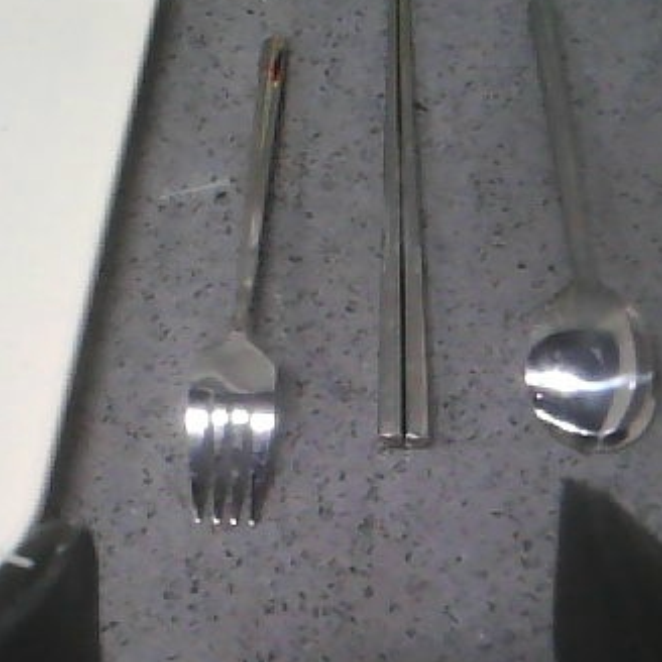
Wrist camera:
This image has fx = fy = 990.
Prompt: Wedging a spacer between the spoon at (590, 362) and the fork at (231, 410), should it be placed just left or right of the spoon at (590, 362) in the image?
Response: left

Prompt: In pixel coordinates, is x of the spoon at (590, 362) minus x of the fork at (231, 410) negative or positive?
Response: positive

